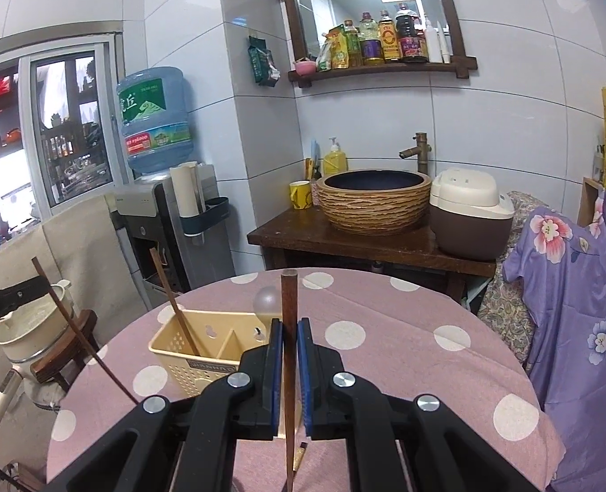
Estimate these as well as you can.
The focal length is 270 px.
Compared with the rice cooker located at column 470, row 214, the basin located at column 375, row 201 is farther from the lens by 18.2 cm.
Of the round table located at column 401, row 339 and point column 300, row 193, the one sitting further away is point column 300, row 193.
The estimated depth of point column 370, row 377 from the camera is 35.6 cm.
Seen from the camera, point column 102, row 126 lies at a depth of 84.3 cm.
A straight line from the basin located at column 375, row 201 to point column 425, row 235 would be 19.8 cm long.
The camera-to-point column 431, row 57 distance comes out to 72.2 cm.
